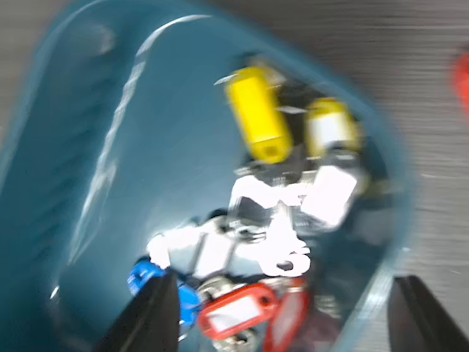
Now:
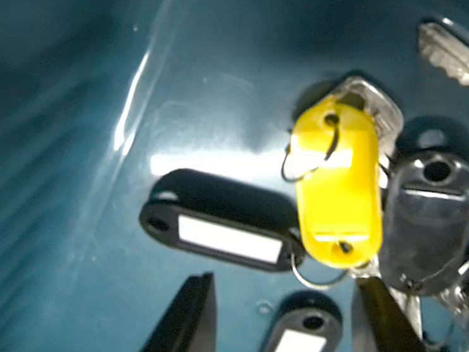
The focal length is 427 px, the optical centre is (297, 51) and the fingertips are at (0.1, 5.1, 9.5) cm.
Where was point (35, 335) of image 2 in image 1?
[71, 250]
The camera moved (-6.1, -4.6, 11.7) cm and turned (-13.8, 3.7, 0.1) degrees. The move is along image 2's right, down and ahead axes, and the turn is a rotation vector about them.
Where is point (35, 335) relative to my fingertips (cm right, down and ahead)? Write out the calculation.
In image 1: (71, 250)
Lens distortion: small
Without the rotation = (71, 250) rotated by (13.8, -3.7, -0.1) degrees = (54, 140)
Shift in y = 140 - 335 = -195 px
Pixels from centre = 140 - 51 = 89 px
Depth = (focal length · move down - pixels from centre · move ahead) / shift = (427 · (-4.6) - 89 · 11.7) / (-195) = (-1964.2 - 1041.3) / (-195) = -3005.5 / (-195) = 15.4 cm
Right of the camera ≈ -9.4 cm
Down from the camera ≈ 9.6 cm
From the fingertips = (right, down, depth) - fingertips = (-9.4, 9.6, 15.4) - (0.1, 5.1, 9.5) = (-9.5, 4.5, 5.9) cm
If I closed now, would that point be between the fingertips? no
